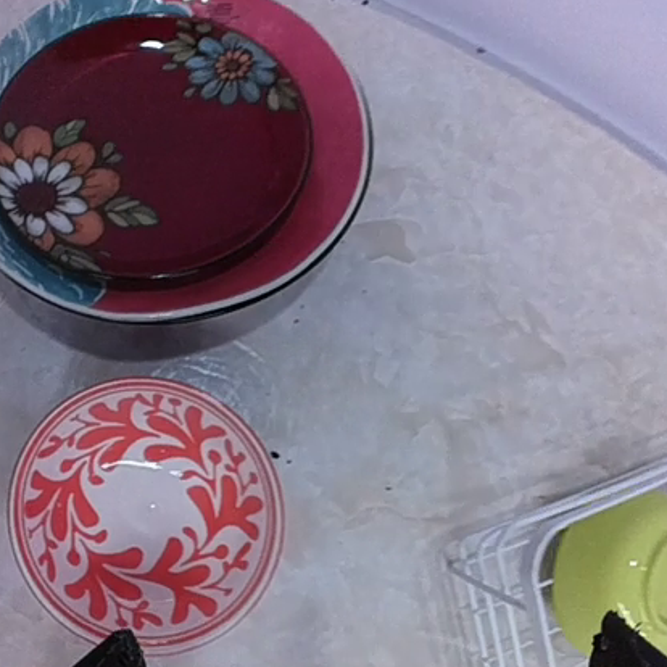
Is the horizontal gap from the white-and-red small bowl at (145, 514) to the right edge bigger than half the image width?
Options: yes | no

yes

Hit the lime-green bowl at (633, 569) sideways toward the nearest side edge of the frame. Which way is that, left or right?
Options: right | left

right

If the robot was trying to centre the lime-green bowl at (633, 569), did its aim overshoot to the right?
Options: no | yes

no

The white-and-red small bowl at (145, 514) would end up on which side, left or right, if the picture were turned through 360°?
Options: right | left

left

